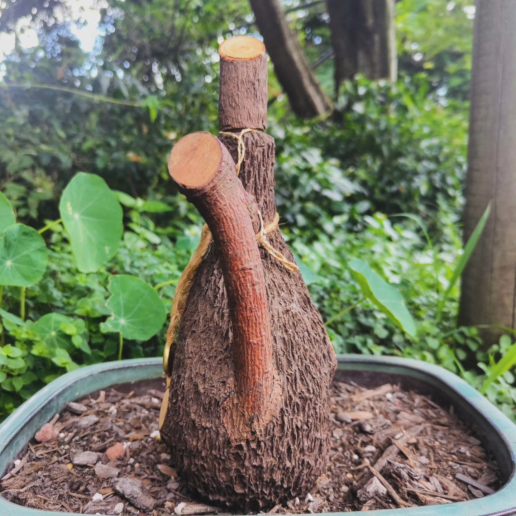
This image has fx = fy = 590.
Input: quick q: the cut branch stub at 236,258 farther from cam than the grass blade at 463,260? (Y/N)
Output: N
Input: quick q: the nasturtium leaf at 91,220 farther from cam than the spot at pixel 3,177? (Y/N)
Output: N
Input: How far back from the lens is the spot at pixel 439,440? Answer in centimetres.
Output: Maybe 40.3 centimetres.
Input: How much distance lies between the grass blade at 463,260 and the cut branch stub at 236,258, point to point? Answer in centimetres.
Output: The distance is about 30.4 centimetres.
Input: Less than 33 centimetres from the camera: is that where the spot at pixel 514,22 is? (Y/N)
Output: N
